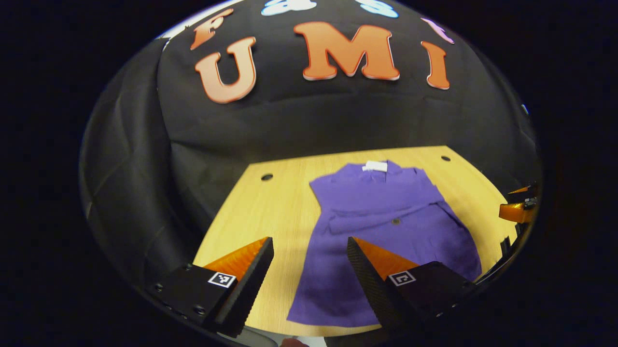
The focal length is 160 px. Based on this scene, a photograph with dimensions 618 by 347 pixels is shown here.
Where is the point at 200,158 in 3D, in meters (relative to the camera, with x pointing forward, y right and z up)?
(0.733, -0.630, 0.118)

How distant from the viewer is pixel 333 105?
21.99 inches

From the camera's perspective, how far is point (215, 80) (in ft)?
1.50

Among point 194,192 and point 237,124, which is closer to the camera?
point 237,124

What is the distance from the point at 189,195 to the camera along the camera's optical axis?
77.2 centimetres

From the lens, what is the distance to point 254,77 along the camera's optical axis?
466 mm

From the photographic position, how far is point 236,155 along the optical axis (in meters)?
0.75

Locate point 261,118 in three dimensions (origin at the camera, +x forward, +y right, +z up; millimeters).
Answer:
(606, -204, 282)

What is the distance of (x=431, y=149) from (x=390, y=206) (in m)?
0.59

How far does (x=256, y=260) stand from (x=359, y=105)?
2.148 feet

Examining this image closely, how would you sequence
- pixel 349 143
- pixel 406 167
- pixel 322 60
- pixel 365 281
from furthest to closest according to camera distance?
pixel 349 143 > pixel 406 167 > pixel 322 60 > pixel 365 281

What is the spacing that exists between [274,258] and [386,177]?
0.47 meters

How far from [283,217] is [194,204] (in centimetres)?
77.7

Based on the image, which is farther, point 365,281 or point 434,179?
point 434,179

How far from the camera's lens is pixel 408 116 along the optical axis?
1.857ft

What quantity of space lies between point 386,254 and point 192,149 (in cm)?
97.2

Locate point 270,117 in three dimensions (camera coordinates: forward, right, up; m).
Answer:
(0.601, -0.164, 0.285)

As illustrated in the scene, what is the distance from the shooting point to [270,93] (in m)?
0.52

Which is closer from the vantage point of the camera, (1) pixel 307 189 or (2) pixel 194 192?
(1) pixel 307 189

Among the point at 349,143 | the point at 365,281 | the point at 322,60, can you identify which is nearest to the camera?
the point at 365,281

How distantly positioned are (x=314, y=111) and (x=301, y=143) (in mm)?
183

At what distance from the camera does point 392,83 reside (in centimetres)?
45.6

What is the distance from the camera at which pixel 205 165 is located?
30.11 inches
